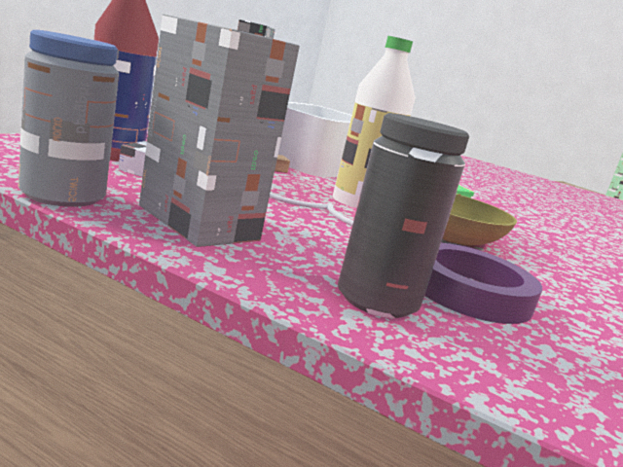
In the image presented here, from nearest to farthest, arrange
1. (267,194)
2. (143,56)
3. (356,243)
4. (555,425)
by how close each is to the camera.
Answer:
(555,425), (356,243), (267,194), (143,56)

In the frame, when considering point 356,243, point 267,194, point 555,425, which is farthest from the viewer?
point 267,194

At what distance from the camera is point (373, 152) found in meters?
0.37

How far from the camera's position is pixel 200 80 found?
40.9cm

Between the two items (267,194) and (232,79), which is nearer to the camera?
(232,79)

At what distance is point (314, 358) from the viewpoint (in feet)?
1.11

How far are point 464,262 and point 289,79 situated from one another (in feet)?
0.74

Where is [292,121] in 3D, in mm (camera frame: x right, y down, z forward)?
(-27, -160, 776)

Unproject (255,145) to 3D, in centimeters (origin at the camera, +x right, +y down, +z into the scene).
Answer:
(-4.4, -6.9, 43.0)

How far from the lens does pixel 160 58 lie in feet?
1.47

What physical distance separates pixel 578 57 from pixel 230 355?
204.0cm

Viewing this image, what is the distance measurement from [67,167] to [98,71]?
8.0 cm

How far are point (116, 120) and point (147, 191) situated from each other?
167mm

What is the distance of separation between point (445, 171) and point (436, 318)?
4.51 inches

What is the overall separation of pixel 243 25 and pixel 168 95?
322 millimetres

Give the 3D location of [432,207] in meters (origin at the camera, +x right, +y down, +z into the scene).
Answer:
(0.078, -0.017, 0.353)

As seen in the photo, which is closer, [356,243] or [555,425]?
[555,425]

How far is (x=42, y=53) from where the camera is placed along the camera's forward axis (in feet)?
1.34

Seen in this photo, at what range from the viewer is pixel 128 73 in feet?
1.93

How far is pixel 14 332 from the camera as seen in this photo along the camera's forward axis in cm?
168.1

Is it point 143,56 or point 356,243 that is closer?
point 356,243

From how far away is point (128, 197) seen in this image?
50.6 centimetres

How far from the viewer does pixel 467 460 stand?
61.88 inches
